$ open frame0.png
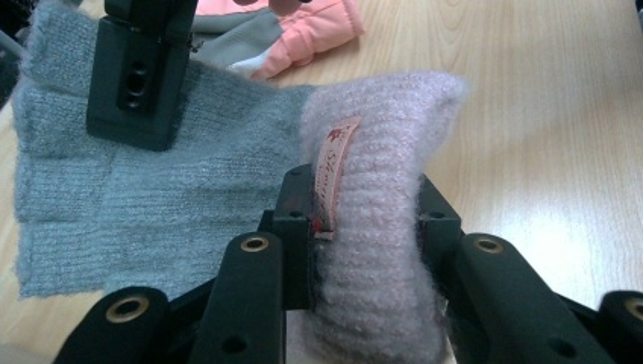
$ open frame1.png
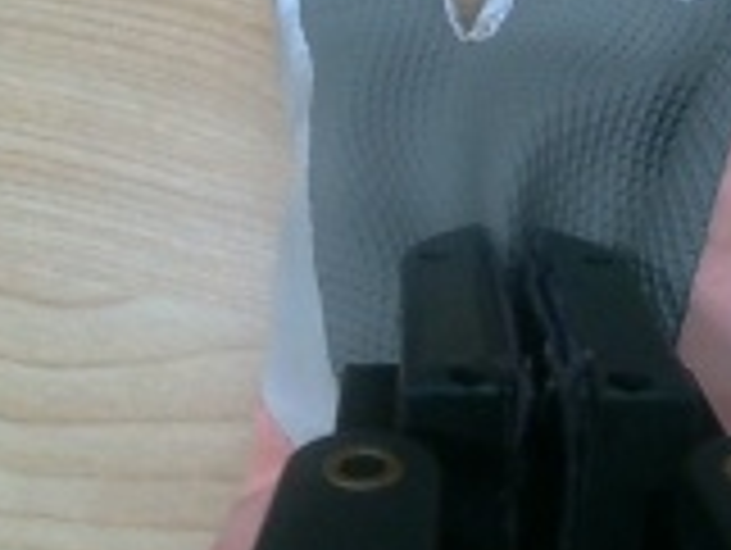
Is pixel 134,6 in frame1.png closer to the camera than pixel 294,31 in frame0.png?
Yes.
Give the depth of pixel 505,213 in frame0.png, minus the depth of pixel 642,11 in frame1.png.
5.4 cm.
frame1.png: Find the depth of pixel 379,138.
13.6 cm.
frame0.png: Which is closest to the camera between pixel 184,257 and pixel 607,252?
Pixel 184,257.
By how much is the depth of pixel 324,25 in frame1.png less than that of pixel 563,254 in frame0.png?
2.8 cm.
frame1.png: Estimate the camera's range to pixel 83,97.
17.2 cm.
